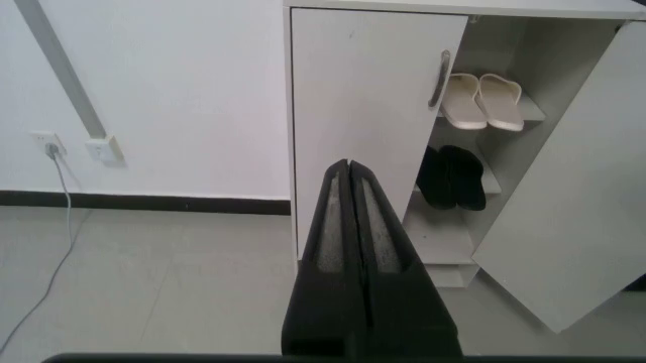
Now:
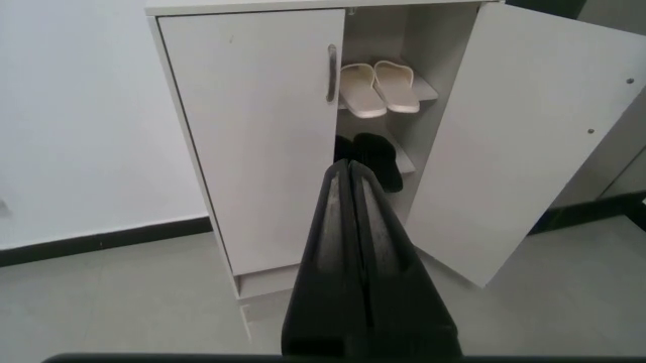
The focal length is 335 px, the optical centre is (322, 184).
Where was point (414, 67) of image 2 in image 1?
[522, 84]
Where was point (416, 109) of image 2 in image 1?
[519, 128]
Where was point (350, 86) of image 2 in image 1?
[451, 95]
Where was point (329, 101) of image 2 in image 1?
[431, 106]
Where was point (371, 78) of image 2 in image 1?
[475, 90]
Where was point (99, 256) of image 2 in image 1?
[184, 217]
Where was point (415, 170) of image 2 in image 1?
[500, 192]
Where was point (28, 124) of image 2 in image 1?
[155, 92]
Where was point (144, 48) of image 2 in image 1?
[261, 37]
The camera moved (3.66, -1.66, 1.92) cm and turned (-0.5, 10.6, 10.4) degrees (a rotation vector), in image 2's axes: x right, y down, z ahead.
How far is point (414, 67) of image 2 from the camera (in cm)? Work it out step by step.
Same point in image 1: (522, 84)
Lens distortion: small
Corrected for the turn = (522, 84) rotated by (0.5, -10.6, -10.4) degrees = (427, 63)
Disparity in x = 427 − 414 = 13 px
Pixels from centre = 427 − 322 = 105 px
Depth = (focal length × move right − pixels from centre × move ahead) / disparity = (335 × 3.66 − 105 × 1.92) / 13 = (1226.1 − 201.6) / 13 = 1024.5 / 13 = 78.8 cm
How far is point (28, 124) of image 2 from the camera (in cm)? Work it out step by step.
Same point in image 1: (155, 92)
Lens distortion: small
Corrected for the turn = (155, 92) rotated by (0.5, -10.6, -10.4) degrees = (52, 119)
Disparity in x = 52 − 28 = 24 px
Pixels from centre = 52 − 322 = -270 px
Depth = (focal length × move right − pixels from centre × move ahead) / disparity = (335 × 3.66 − (-270) × 1.92) / 24 = (1226.1 − (-518.4)) / 24 = 1744.5 / 24 = 72.7 cm
